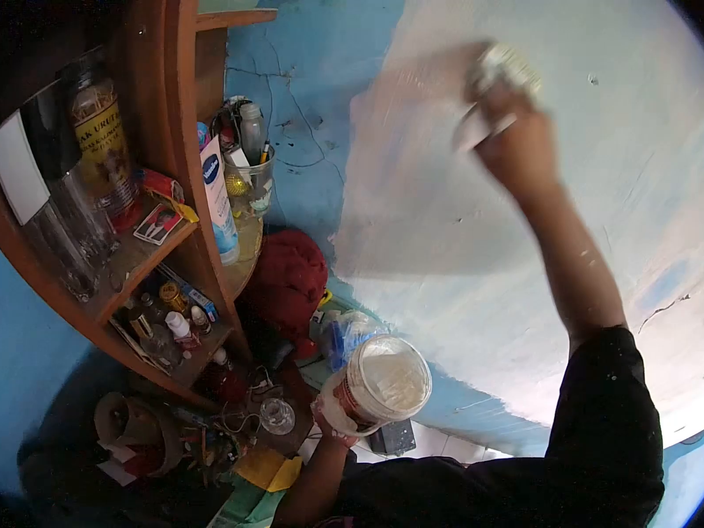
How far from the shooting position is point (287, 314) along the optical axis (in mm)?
557

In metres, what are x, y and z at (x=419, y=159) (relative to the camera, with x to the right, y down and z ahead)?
(0.097, -0.151, 0.363)

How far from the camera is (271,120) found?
41.3 centimetres

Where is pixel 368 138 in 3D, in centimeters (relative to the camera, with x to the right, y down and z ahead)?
(2.4, -18.6, 37.2)

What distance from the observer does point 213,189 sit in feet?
0.876

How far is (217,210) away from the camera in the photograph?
0.281 m

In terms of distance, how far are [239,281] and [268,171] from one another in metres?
0.168

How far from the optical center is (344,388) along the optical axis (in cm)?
39.6

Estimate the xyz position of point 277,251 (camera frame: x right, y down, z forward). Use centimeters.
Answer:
(-15.4, -2.5, 54.5)

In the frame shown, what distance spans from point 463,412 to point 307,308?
83.1cm

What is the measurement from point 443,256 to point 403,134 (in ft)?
0.737

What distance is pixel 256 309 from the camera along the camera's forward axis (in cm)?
53.5

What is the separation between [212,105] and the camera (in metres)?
0.348

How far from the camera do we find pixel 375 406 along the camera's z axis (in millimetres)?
342

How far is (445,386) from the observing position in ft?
2.620

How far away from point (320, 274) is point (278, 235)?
0.124 metres

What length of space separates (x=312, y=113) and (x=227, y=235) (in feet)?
0.744

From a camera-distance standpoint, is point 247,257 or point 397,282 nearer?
point 247,257

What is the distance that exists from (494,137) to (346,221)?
0.357 meters
